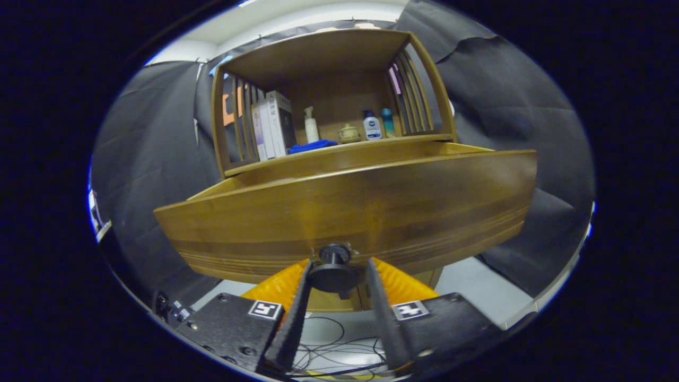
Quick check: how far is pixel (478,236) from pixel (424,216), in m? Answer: Somewhere around 0.095 meters.
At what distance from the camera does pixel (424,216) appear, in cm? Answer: Maybe 13.3 centimeters.
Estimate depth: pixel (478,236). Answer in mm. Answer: I'd say 145 millimeters.
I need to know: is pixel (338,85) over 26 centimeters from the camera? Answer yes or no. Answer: yes
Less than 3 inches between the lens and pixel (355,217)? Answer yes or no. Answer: no
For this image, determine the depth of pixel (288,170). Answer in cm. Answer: Depth: 33.3 centimeters.
